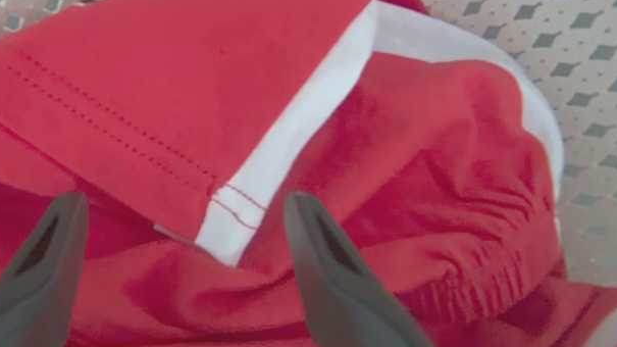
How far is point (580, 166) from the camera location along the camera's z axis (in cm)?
18.4

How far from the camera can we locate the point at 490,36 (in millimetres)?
183

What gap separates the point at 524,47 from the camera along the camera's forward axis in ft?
0.58

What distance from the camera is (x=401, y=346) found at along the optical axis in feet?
0.24

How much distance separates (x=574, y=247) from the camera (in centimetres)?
19.8

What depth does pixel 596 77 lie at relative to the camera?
0.17 metres
